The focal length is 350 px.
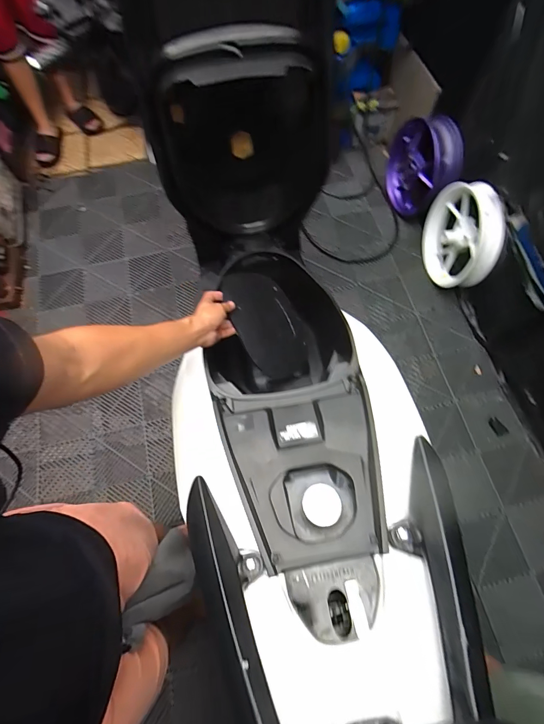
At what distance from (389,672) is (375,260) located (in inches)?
61.42

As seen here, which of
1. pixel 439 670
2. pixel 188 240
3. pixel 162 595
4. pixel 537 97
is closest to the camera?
pixel 439 670

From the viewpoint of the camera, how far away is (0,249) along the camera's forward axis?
1.531 m

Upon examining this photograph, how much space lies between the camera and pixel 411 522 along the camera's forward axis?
0.467 m

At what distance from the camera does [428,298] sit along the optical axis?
1525 millimetres

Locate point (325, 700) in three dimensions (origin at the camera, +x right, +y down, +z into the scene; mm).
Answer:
(55, 352, 361)

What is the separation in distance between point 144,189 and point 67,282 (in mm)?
640

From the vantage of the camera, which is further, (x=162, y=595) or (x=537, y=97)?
(x=537, y=97)

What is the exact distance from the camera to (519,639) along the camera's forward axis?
1.195 m

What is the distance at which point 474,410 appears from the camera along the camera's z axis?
138.1 cm

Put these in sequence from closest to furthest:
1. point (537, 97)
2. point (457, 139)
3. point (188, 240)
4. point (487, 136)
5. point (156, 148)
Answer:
point (156, 148), point (537, 97), point (487, 136), point (457, 139), point (188, 240)

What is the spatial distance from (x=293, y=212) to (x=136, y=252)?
46.76 inches

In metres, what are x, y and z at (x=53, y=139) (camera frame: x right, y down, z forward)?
(-1.230, -1.258, 1.958)

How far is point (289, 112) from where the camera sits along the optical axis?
22.83 inches

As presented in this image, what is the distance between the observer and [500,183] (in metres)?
1.194

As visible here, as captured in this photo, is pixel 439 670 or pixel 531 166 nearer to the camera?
pixel 439 670

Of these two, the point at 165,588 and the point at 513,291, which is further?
the point at 513,291

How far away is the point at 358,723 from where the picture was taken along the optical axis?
348 mm

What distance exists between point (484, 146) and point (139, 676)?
170.8 centimetres

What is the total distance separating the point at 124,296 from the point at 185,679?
147.6cm

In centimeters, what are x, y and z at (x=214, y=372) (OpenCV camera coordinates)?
(-12.6, 2.3, 76.1)

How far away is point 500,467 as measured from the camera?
1278mm

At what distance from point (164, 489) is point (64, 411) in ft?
1.751
